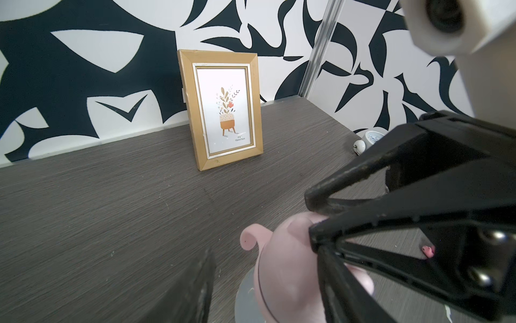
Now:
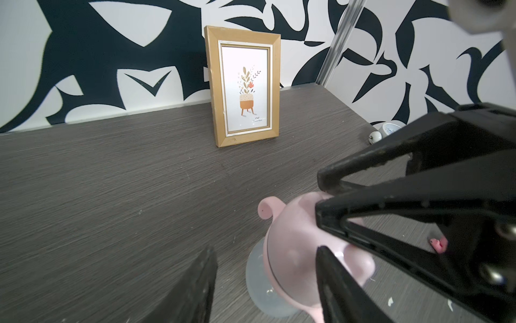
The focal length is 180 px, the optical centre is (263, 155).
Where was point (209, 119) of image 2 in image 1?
[189, 141]
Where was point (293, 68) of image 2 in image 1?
[275, 83]
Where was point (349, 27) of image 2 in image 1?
[325, 41]
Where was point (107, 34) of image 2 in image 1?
[73, 63]
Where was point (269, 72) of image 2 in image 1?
[248, 90]
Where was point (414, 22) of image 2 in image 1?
[384, 34]
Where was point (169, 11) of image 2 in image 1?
[141, 36]
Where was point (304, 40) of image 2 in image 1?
[283, 56]
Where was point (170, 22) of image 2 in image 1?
[142, 47]
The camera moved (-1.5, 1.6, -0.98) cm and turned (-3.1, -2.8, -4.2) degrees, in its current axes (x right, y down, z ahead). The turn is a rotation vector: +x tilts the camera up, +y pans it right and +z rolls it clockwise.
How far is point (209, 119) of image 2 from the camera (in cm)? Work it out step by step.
Same point in image 1: (189, 141)
Lens distortion: small
Without the rotation = (189, 141) rotated by (3.1, 2.8, 4.2) degrees = (200, 126)
Disparity in x = 200 - 209 = -9 px, too small to triangulate
Depth by eye ≈ 42.6 cm
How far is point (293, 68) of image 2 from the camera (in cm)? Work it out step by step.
Same point in image 1: (275, 83)
Lens distortion: small, but non-square pixels can throw off triangulation
Depth by eye ≈ 61.8 cm
